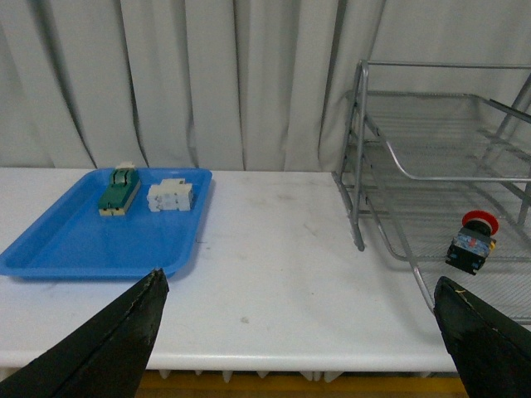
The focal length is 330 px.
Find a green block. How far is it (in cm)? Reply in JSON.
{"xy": [118, 189], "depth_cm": 63.0}
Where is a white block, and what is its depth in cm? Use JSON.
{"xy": [171, 196], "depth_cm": 60.7}
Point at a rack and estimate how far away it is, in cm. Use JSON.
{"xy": [358, 174], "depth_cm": 55.7}
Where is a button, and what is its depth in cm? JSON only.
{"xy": [472, 244], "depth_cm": 35.5}
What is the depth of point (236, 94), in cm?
66.2
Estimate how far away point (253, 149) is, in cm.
73.0
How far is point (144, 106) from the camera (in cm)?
67.1
